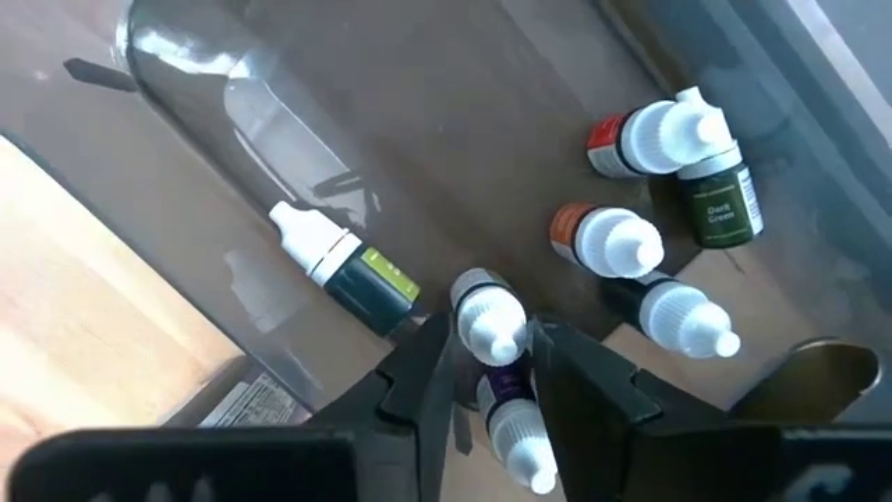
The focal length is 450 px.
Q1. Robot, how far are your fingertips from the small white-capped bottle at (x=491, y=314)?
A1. 8 mm

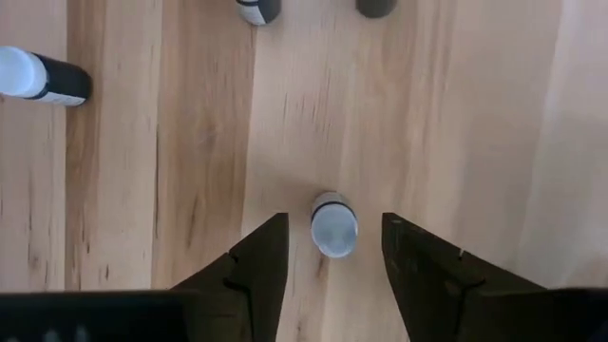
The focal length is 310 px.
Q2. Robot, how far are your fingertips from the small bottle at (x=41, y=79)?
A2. 126 mm

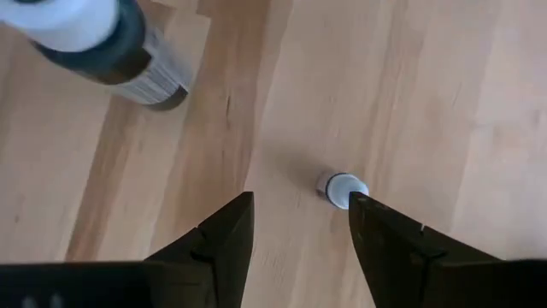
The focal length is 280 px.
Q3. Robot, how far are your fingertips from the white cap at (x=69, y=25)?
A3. 92 mm

